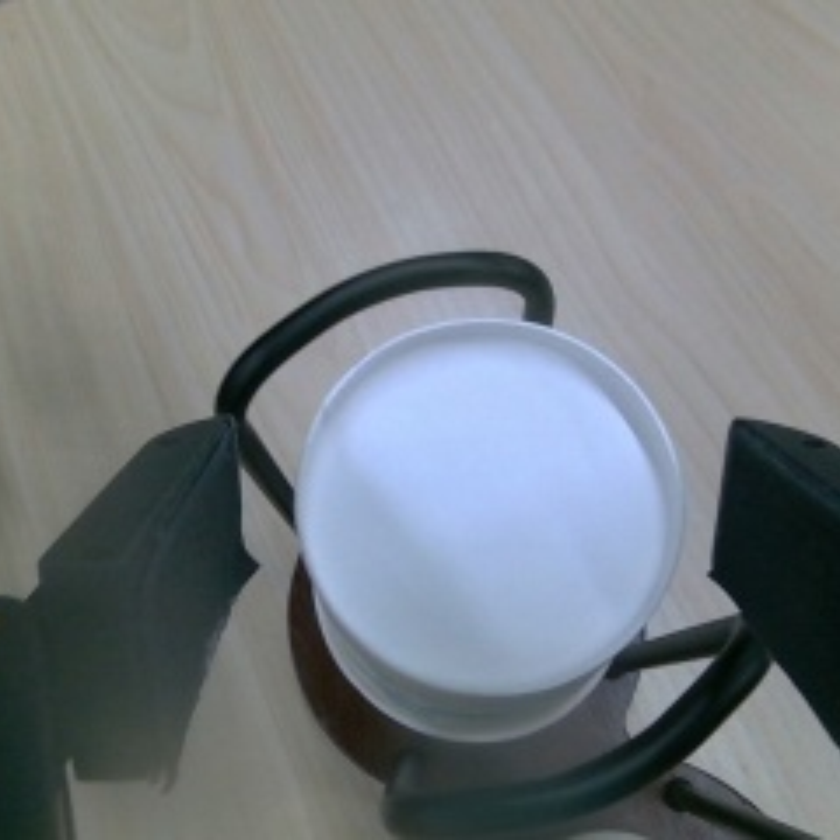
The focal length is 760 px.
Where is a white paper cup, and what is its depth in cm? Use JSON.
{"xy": [488, 498], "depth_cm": 10.7}
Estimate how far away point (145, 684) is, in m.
0.067
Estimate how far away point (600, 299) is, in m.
0.278
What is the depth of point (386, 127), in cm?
31.2
